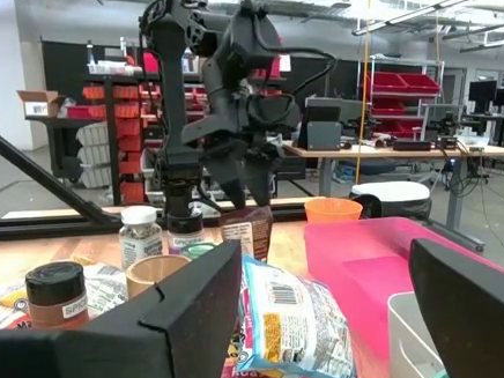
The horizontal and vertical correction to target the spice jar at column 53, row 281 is 211 mm to the left and 128 mm down.
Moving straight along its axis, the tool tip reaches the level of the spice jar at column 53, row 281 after 170 mm.
